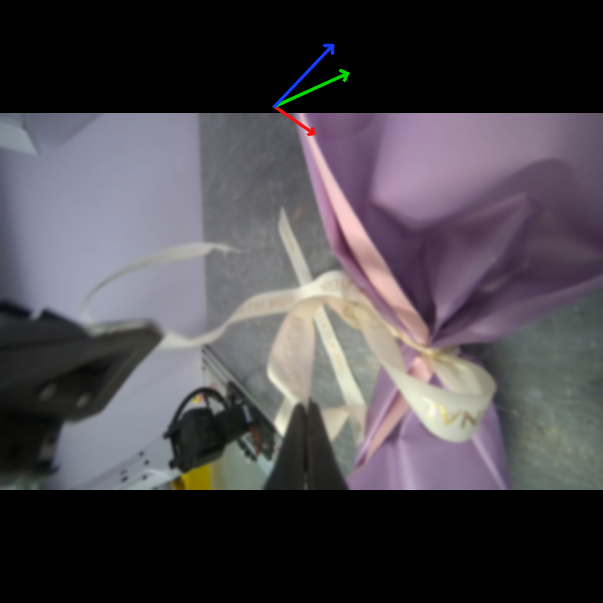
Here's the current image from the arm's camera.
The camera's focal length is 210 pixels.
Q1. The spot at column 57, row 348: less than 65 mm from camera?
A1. no

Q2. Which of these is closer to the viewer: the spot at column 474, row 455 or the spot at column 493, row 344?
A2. the spot at column 474, row 455

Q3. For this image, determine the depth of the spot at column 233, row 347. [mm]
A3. 512 mm

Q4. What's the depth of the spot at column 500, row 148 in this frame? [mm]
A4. 77 mm

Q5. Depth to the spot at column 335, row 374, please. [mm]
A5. 275 mm

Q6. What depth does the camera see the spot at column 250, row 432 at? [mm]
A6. 445 mm

